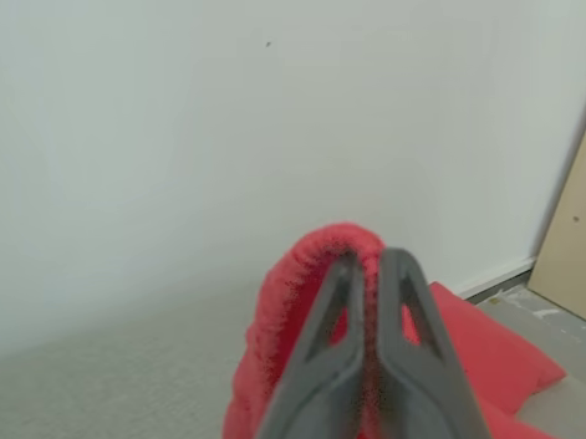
Input: Report the depth value at the point at (26, 337). Measure in cm. Roughly is fine.
Output: 60 cm
Input: How far off is the point at (315, 141) from whoever took this picture (cm)? Roughly is fine.
Output: 76 cm
Input: I'm trying to tell which is farther from the camera, the point at (508, 55) or the point at (436, 5).
Output: the point at (508, 55)
